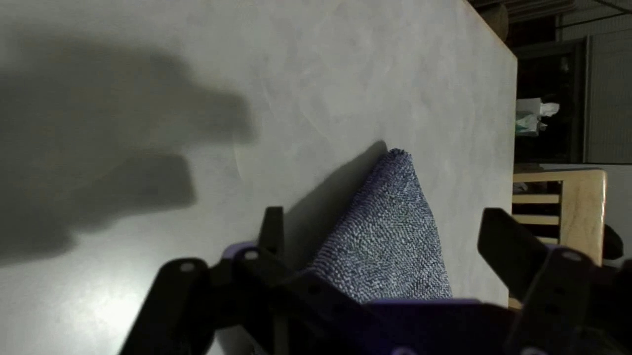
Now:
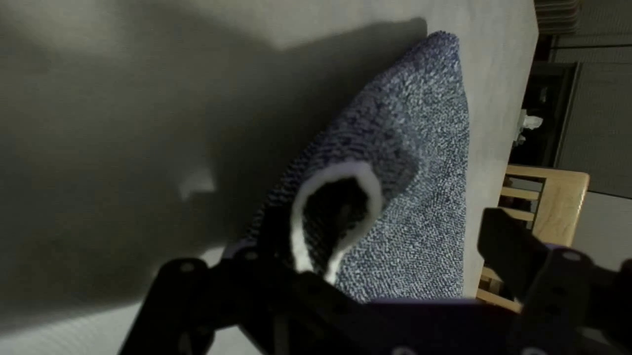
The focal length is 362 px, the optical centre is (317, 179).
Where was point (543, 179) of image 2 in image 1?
[559, 181]
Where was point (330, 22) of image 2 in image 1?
[293, 201]
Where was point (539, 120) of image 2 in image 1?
[556, 106]
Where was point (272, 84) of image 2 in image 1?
hidden
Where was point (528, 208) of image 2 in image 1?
[552, 212]
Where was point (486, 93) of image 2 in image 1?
[466, 146]
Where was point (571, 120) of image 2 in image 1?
[592, 95]
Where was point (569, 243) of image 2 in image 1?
[599, 241]
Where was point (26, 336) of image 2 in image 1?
out of view
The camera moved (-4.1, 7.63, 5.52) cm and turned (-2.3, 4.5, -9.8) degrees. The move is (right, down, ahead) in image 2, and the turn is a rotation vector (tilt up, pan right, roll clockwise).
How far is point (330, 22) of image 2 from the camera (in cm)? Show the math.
In image 1: (293, 201)
Lens distortion: small
With the camera's turn undone = (293, 201) rotated by (2.3, -4.5, 9.8) degrees = (262, 180)
Shift in y = 180 - 22 = 158 px
Pixels from centre = 180 - 179 = 1 px
Depth = (focal length · move down - pixels from centre · move ahead) / shift = (362 · 7.63 - 1 · 5.52) / 158 = (2762.06 - 5.52) / 158 = 2756.54 / 158 = 17.4 cm
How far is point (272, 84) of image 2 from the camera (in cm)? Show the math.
In image 1: hidden, so can't triangulate
Depth by eye ≈ 15.4 cm
